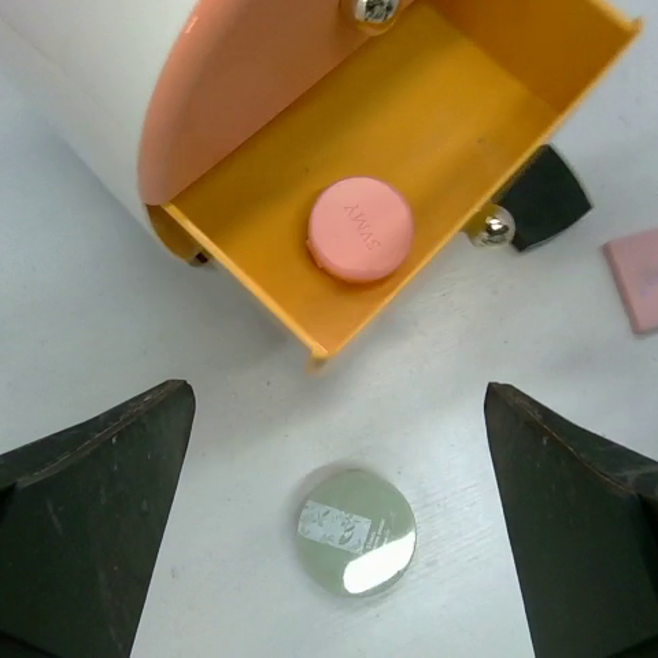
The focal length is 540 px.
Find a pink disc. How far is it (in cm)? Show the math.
Position in the image: (359, 228)
Edge pixels: (359, 176), (359, 283)
Span in pixels = 283 - 176 = 107 px
True span ~ 5.5 cm
Distance = focal length * true span / span in pixels = 540 * 5.5 / 107 = 27.8 cm
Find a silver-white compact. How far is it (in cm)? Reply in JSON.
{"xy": [355, 529], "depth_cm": 33.9}
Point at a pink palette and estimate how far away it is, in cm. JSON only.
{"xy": [650, 278], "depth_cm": 40.6}
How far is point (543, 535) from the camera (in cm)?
10.4
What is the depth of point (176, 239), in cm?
25.5
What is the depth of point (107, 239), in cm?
38.6
